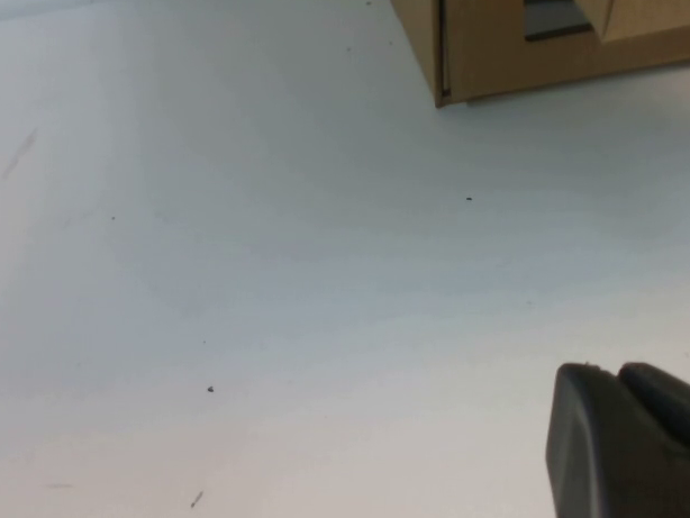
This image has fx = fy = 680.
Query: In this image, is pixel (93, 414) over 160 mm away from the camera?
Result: Yes.
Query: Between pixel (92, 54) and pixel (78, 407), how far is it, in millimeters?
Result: Approximately 372 mm.
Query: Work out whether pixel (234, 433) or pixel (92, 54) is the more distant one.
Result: Pixel (92, 54).
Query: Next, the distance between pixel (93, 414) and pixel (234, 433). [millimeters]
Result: Approximately 65 mm.
